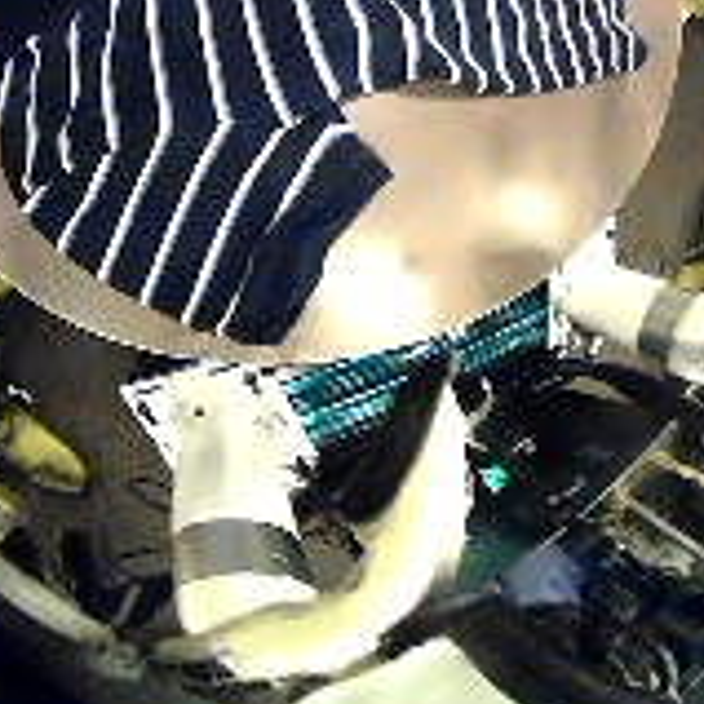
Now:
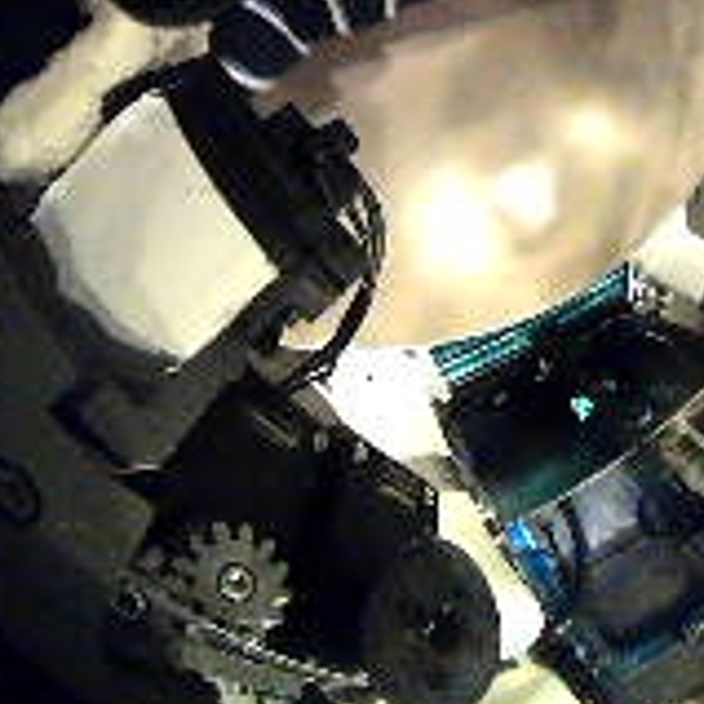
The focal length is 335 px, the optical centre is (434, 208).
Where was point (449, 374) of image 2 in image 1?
[315, 430]
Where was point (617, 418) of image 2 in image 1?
[538, 492]
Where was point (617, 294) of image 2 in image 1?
[535, 341]
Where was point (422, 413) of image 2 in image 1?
[261, 469]
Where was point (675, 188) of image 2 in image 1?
[596, 200]
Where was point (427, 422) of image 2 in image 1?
[265, 481]
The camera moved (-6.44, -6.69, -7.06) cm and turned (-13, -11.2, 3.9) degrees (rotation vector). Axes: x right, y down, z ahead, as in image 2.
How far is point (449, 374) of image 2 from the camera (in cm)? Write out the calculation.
Same point in image 1: (315, 430)
Lens distortion: too large to triangulate
Depth by eye: about 42.1 cm
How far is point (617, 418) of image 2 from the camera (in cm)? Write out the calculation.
Same point in image 1: (538, 492)
Lens distortion: too large to triangulate
Depth by eye: about 36.4 cm
